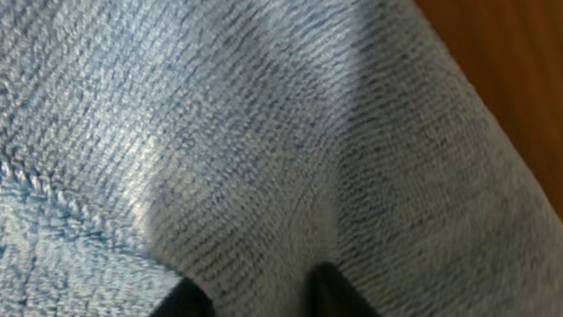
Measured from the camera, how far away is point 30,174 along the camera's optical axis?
0.256ft

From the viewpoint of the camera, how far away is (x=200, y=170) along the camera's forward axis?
0.09m

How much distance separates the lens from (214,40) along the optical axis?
0.261 ft

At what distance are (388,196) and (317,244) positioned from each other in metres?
0.02

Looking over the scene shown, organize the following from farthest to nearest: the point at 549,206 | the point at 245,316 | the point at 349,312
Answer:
the point at 549,206, the point at 245,316, the point at 349,312

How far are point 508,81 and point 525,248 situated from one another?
0.164ft

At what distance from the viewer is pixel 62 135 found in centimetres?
7.7

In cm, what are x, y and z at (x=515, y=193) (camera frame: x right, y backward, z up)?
(6.6, -11.3, -1.0)

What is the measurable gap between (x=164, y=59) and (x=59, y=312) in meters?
0.07

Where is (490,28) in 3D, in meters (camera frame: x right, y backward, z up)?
(0.052, -0.099, 0.033)

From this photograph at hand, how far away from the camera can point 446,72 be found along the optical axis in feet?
0.32

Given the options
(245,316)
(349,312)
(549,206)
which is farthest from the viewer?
(549,206)

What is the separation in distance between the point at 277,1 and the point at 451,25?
1.74 inches

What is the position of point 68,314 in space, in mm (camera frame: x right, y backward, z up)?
(-52, -90, -38)

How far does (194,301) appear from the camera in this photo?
0.243 ft

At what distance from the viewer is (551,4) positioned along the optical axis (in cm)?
10.2

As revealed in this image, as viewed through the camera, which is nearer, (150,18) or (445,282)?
(150,18)

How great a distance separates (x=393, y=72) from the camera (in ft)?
0.30

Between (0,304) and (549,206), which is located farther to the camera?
(549,206)

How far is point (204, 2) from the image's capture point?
0.253 ft

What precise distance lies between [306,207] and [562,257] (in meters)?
0.09

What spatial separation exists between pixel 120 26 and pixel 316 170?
0.05m

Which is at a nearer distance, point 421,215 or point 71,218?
point 71,218
